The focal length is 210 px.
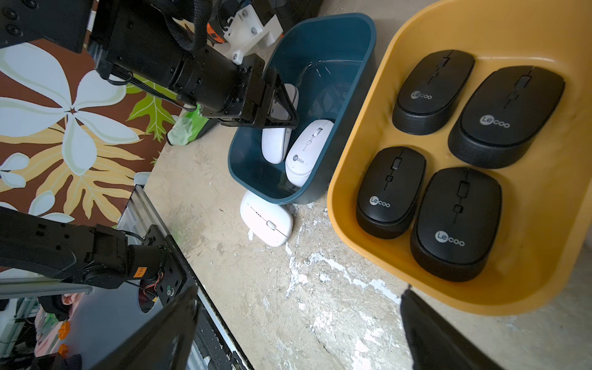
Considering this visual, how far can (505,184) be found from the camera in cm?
18.9

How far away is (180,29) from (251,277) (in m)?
0.30

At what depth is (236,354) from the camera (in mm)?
302

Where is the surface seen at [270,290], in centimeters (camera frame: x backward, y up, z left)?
(-29.8, -14.2, 3.4)

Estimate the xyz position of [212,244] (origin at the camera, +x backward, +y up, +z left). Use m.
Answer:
(-0.390, -0.105, 0.154)

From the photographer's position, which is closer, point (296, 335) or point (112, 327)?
point (296, 335)

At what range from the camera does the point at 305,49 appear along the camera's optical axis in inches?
13.09

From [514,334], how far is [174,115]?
79.8cm

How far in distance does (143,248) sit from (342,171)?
0.43 m

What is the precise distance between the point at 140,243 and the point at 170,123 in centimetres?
34.1

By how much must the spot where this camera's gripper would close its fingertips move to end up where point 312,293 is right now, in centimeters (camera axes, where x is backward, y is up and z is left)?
(-16.9, -7.9, -2.3)

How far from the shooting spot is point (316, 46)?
1.062 feet

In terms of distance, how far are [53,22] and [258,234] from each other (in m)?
0.26

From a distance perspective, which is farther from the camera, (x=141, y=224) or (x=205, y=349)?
(x=141, y=224)

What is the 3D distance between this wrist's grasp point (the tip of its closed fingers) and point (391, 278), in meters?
0.17

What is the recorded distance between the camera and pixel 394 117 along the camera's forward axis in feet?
0.80

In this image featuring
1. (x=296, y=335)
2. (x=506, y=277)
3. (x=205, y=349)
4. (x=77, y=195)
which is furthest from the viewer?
(x=77, y=195)

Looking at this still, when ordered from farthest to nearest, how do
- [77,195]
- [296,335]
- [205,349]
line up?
1. [77,195]
2. [205,349]
3. [296,335]

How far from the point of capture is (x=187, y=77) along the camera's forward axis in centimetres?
19.8

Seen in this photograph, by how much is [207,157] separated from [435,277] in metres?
0.45

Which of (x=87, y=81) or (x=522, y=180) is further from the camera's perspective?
(x=87, y=81)

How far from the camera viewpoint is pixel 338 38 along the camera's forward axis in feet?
0.97

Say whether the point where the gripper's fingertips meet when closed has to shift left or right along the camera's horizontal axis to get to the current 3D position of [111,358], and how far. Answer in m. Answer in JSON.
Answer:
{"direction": "left", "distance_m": 0.053}

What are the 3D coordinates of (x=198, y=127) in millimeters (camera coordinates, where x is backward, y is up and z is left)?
(-497, 126, 228)

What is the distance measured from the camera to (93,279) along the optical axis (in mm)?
334

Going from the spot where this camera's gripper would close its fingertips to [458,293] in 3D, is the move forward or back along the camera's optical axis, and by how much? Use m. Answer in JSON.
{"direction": "forward", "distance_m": 0.060}

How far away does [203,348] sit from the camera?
1.100 feet
